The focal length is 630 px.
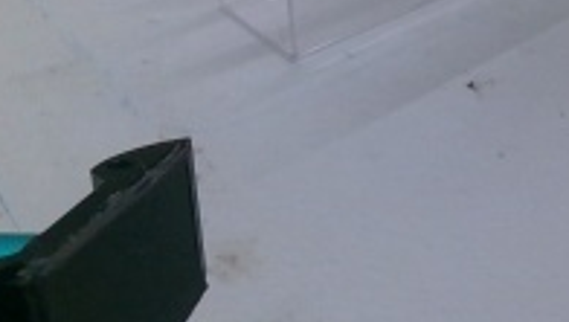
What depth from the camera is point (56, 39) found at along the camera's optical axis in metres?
0.307

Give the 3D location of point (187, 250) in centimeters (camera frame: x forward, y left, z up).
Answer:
(9.6, 1.4, -1.3)

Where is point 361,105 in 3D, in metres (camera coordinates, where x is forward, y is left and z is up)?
(0.253, -0.031, 0.022)

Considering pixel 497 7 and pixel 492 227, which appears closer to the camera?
pixel 492 227

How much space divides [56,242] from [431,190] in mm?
160

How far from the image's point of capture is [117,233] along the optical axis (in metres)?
0.078

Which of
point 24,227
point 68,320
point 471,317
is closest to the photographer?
point 68,320

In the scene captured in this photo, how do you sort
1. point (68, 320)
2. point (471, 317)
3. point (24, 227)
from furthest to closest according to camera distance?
1. point (24, 227)
2. point (471, 317)
3. point (68, 320)

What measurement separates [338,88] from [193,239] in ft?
0.572

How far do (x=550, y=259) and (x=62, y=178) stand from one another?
166 mm

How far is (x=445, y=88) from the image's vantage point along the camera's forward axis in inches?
10.14

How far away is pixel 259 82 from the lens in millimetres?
269

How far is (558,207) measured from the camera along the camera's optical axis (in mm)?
202

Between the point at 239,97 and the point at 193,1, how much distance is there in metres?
0.087

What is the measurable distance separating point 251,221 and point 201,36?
0.400 feet

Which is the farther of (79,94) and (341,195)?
(79,94)

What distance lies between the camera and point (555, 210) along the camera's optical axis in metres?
0.201

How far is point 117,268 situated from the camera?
0.078 metres

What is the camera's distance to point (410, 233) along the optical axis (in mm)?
200

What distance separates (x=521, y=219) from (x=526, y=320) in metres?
0.040

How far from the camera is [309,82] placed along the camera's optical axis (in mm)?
267

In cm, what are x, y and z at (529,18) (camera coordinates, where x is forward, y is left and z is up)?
(29.5, -12.1, 7.1)
